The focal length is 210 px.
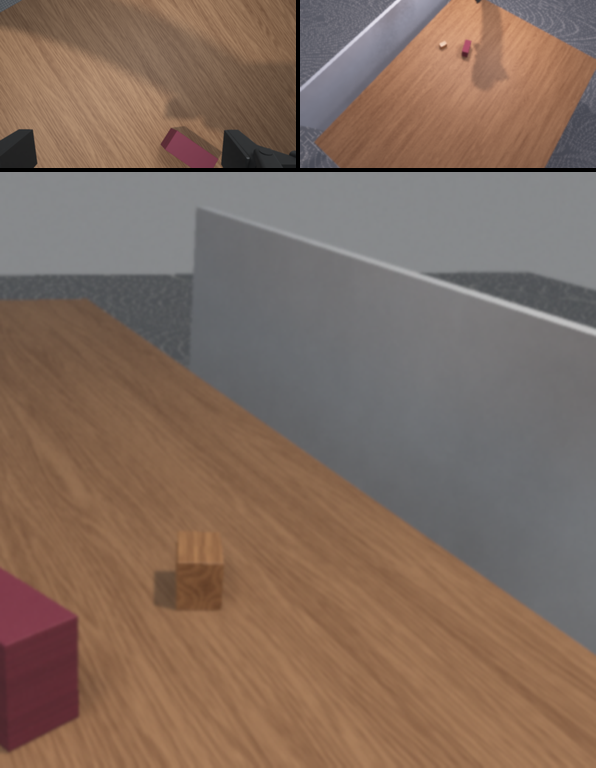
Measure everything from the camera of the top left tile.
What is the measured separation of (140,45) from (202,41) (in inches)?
5.42

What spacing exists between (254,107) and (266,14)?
21.6 centimetres

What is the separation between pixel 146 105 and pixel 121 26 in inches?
6.87

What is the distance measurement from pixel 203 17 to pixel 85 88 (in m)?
0.300

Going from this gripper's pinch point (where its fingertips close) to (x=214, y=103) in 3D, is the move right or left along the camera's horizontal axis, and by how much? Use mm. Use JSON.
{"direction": "right", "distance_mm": 151}

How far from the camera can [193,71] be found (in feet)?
1.475

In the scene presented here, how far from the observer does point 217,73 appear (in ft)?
1.490

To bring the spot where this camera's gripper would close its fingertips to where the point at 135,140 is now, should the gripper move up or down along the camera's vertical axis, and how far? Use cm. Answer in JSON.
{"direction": "down", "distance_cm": 8.3}

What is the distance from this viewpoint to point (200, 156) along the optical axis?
14.59 inches

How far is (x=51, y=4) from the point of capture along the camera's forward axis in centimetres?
44.0

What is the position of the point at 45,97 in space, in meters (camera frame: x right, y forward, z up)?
(-0.204, 0.416, -0.027)

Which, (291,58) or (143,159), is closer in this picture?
(143,159)

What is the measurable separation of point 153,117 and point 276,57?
0.309 meters

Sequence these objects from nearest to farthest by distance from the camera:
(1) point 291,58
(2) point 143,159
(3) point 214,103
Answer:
(2) point 143,159 < (3) point 214,103 < (1) point 291,58

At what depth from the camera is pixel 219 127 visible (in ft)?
1.443

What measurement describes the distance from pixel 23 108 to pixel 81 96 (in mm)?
113

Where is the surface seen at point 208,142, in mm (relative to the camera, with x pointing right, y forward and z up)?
(125, 434, -121)

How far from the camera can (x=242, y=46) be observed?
0.467 meters

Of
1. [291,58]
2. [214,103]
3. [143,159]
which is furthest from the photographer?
[291,58]

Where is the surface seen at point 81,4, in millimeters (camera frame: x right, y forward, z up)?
(-141, 446, 170)

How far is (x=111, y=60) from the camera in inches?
17.19

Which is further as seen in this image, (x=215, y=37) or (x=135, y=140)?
(x=215, y=37)

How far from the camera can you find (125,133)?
0.421 m

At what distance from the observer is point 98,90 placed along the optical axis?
0.427m

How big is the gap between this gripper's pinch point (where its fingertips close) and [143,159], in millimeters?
334

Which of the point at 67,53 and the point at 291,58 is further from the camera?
the point at 291,58

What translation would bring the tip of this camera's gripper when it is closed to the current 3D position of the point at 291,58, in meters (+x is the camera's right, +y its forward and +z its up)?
(0.337, 0.369, 0.090)
